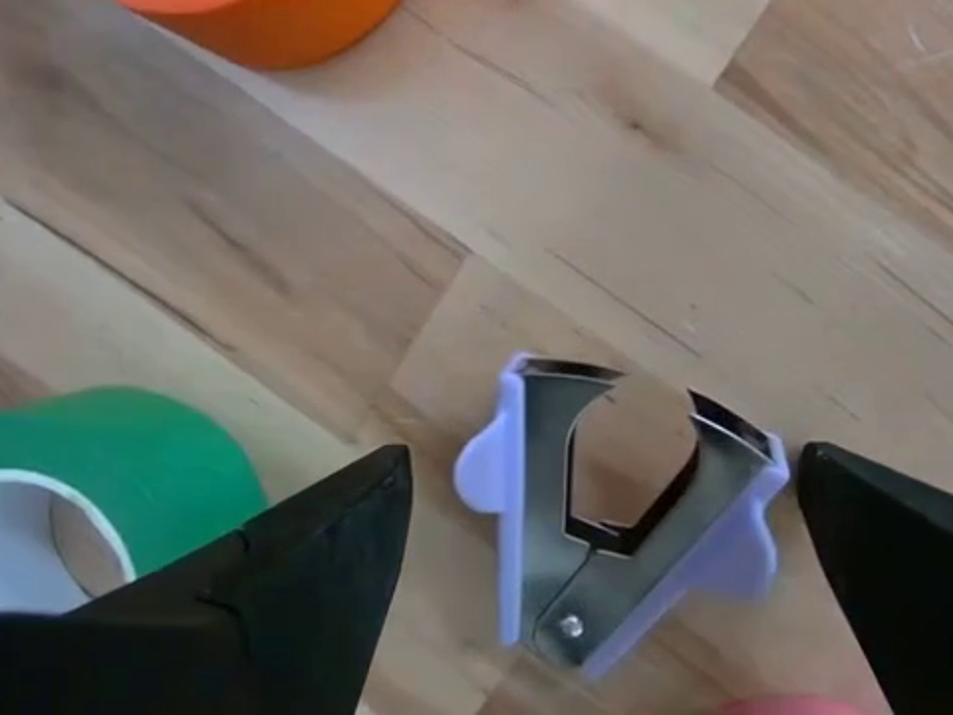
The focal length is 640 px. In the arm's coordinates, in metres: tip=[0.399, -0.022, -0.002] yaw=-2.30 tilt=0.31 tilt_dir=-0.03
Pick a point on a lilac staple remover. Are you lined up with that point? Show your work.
Lilac staple remover: at (548, 521)
Going straight down, the gripper lands at: (622, 454)
Gap right in the image ≈ -0.010 m
Gap up in the image ≈ -0.007 m
Image right, in the arm's axes = (cos(yaw), sin(yaw)) = (cos(-2.30), sin(-2.30)) = (-0.666, -0.746)
Image up, in the arm's axes = (-sin(yaw), cos(yaw)) = (0.746, -0.666)
Move = gap right × image right + gap up × image up = -0.010 × (-0.666, -0.746) + (-0.007) × (0.746, -0.666) = (0.001, 0.012) m
Target = tip + move = (0.399, -0.022) + (0.001, 0.012) = (0.400, -0.010) m
Length of the move = √(0.001² + 0.012²) = 0.012 m
Lined up (within 0.02 m)? 0.012 < 0.02, so yes
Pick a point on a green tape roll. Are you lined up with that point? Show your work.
Green tape roll: at (70, 495)
Going straight down, the gripper lands at: (622, 454)
Gap right in the image ≈ -0.088 m
Gap up in the image ≈ -0.004 m
Image right, in the arm's axes = (cos(yaw), sin(yaw)) = (cos(-2.30), sin(-2.30)) = (-0.666, -0.746)
Image up, in the arm's axes = (-sin(yaw), cos(yaw)) = (0.746, -0.666)
Move = gap right × image right + gap up × image up = -0.088 × (-0.666, -0.746) + (-0.004) × (0.746, -0.666) = (0.056, 0.068) m
Target = tip + move = (0.399, -0.022) + (0.056, 0.068) = (0.455, 0.046) m
Length of the move = √(0.056² + 0.068²) = 0.088 m
Lined up (within 0.02 m)? 0.088 ≥ 0.02, so no
